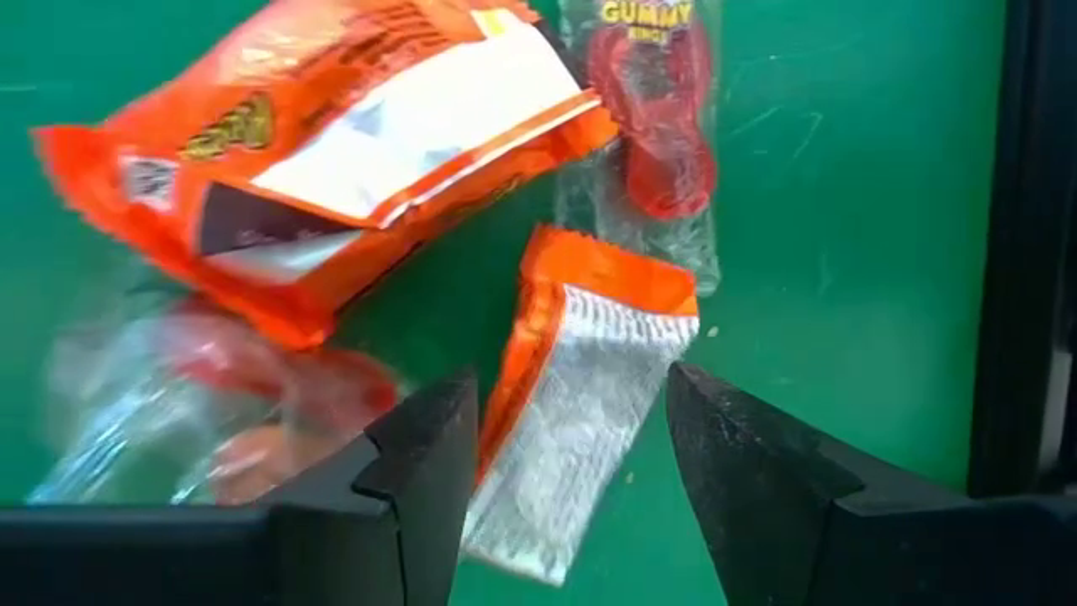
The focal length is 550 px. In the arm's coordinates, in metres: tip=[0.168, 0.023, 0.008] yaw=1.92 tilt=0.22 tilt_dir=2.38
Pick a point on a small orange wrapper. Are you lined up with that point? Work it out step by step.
Small orange wrapper: at (579, 396)
Going straight down, the gripper lands at: (583, 387)
Gap right in the image ≈ -0.001 m
Gap up in the image ≈ -0.002 m
Image right, in the arm's axes = (cos(yaw), sin(yaw)) = (cos(1.92), sin(1.92)) = (-0.342, 0.940)
Image up, in the arm's axes = (-sin(yaw), cos(yaw)) = (-0.940, -0.342)
Move = gap right × image right + gap up × image up = -0.001 × (-0.342, 0.940) + (-0.002) × (-0.940, -0.342) = (0.002, 0.000) m
Target = tip + move = (0.168, 0.023) + (0.002, 0.000) = (0.170, 0.023) m
Distance to move = √(0.002² + 0.000²) = 0.002 m
Lined up (within 0.02 m)? 0.002 < 0.02, so yes
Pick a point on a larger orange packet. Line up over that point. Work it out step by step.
Larger orange packet: at (328, 143)
Going straight down, the gripper lands at: (583, 387)
Gap right in the image ≈ -0.045 m
Gap up in the image ≈ 0.047 m
Image right, in the arm's axes = (cos(yaw), sin(yaw)) = (cos(1.92), sin(1.92)) = (-0.342, 0.940)
Image up, in the arm's axes = (-sin(yaw), cos(yaw)) = (-0.940, -0.342)
Move = gap right × image right + gap up × image up = -0.045 × (-0.342, 0.940) + 0.047 × (-0.940, -0.342) = (-0.029, -0.058) m
Target = tip + move = (0.168, 0.023) + (-0.029, -0.058) = (0.139, -0.035) m
Distance to move = √((-0.029)² + (-0.058)²) = 0.065 m
Already lined up (within 0.02 m)? 0.065 ≥ 0.02, so no
